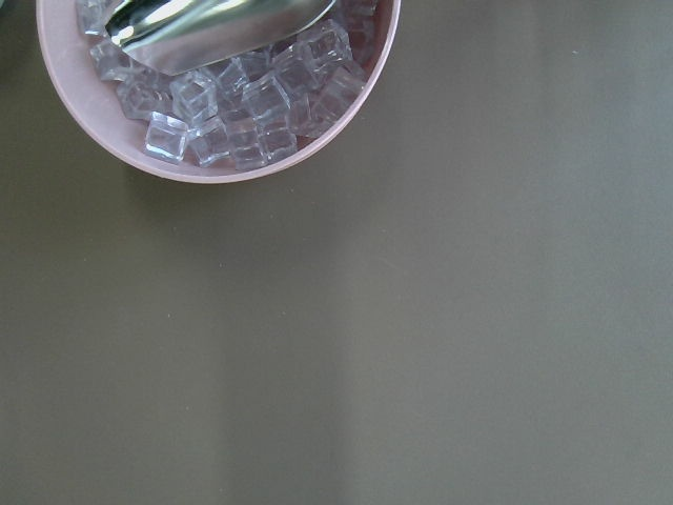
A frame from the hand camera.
Question: Tell me the distance between the camera and the pink ice bowl at (210, 95). (Unit: centimeters) Leave out the unit.
Answer: 29.4

Question: Estimate depth: the spot at (605, 472). (Unit: centimeters) Leave out the unit.
Answer: 32.5

Question: what depth is the spot at (174, 208) at
(Unit: centimeters) Leave out the unit.
Answer: 35.3

Question: Distance of the spot at (130, 133) from the lens? (Unit: centimeters) Leave out the unit.
Answer: 28.8

Question: In this picture, how far from the camera is the spot at (368, 149)? (Unit: centimeters) Leave out the unit.
Answer: 33.8

Question: Work out how far the spot at (255, 335) is from the camera's viewpoint. (Unit: centimeters) Leave out the unit.
Answer: 34.9

Question: Need depth of the spot at (579, 365) from the camera. (Unit: centimeters) Leave out the unit.
Answer: 32.6

Question: Work out how far the spot at (146, 136) is from the camera's viewpoint. (Unit: centimeters) Leave out the unit.
Answer: 28.9

